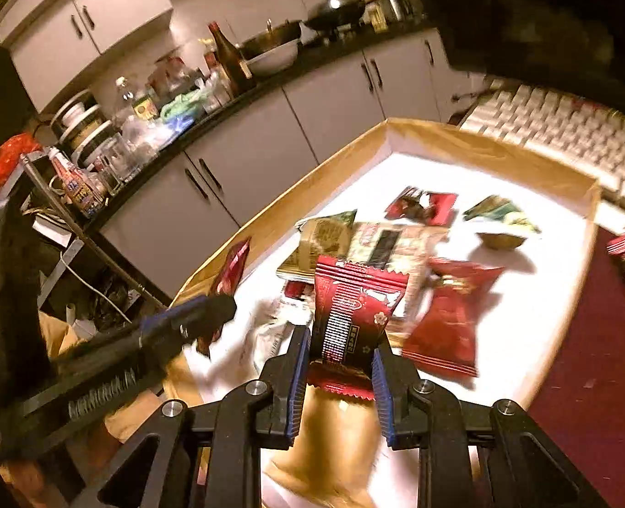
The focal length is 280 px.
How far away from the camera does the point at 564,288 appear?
0.132 metres

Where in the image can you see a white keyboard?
(582, 138)

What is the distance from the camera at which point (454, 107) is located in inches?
49.67

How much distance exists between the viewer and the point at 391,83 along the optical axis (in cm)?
102.8

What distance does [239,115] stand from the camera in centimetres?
81.8

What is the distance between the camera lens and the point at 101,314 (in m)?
0.844

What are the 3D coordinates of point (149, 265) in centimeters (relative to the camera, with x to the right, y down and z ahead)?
(-57.4, 3.6, 87.9)

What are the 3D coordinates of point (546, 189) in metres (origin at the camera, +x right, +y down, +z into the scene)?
(0.196, -0.057, 0.174)

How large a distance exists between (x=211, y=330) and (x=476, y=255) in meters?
0.181

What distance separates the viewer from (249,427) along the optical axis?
6.1 cm

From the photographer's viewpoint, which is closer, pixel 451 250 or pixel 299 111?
pixel 451 250

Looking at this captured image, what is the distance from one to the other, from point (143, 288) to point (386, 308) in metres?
1.001

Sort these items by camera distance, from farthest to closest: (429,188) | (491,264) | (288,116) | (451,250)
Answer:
(288,116) → (429,188) → (451,250) → (491,264)

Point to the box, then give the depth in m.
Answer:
[490, 147], 0.203 m

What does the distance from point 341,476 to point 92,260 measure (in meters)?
1.182

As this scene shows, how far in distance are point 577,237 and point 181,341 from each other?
10.76 inches

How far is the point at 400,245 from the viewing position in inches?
7.39

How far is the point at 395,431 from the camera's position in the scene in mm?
60

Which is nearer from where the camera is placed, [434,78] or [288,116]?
[288,116]
